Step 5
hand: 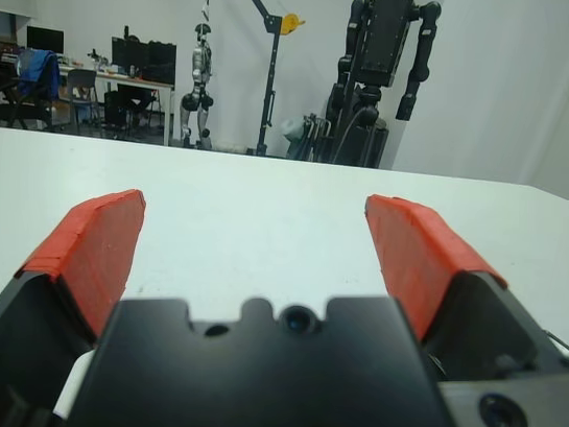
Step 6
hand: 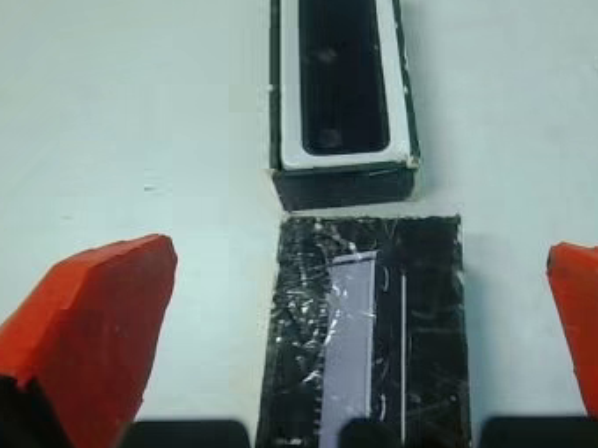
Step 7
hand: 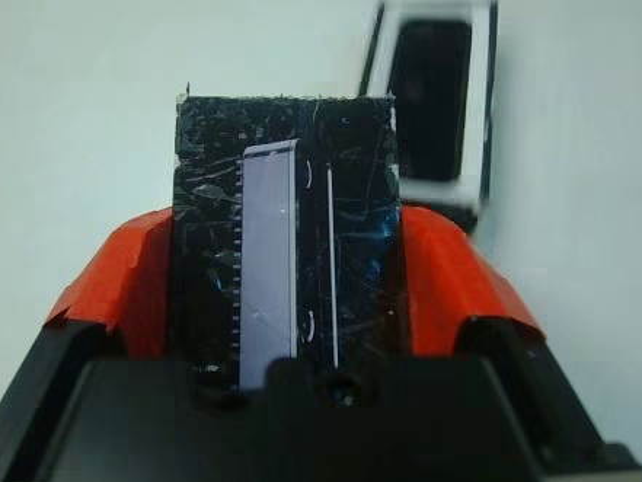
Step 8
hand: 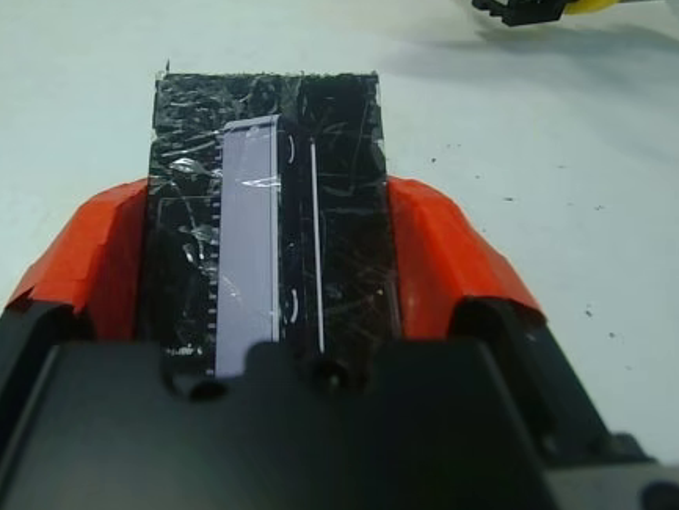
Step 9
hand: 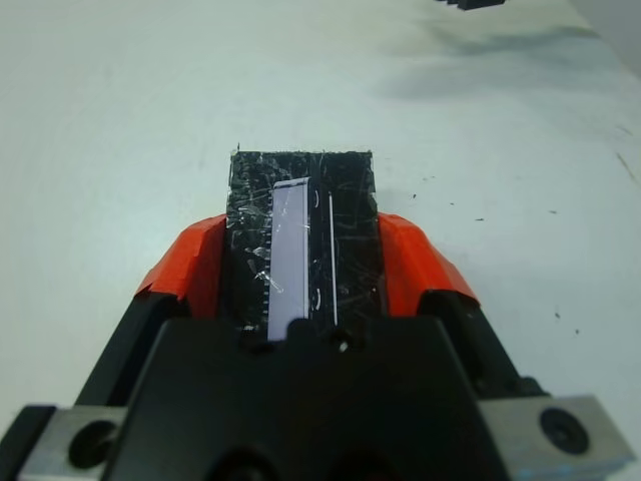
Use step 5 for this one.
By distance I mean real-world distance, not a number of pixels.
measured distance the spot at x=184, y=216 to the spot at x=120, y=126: 3.23 m
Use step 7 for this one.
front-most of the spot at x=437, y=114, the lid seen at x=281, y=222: the lid seen at x=281, y=222
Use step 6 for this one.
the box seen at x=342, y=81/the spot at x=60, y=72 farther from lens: the spot at x=60, y=72
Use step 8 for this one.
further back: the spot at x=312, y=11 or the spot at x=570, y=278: the spot at x=312, y=11
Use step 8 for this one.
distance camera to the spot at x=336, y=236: 0.11 m
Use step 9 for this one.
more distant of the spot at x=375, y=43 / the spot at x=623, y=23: the spot at x=623, y=23
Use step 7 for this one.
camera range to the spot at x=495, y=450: 0.05 m
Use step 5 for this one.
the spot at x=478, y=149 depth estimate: 2.28 m
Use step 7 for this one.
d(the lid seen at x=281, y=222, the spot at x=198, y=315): 0.03 m
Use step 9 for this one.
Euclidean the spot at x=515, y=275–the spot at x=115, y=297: 0.15 m
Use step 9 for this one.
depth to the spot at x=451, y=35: 0.20 m
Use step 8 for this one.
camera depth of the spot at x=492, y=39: 0.27 m
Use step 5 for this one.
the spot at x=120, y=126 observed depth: 3.03 m
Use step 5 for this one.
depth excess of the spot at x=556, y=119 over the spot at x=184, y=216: 1.94 m
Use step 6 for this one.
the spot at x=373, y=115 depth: 0.18 m
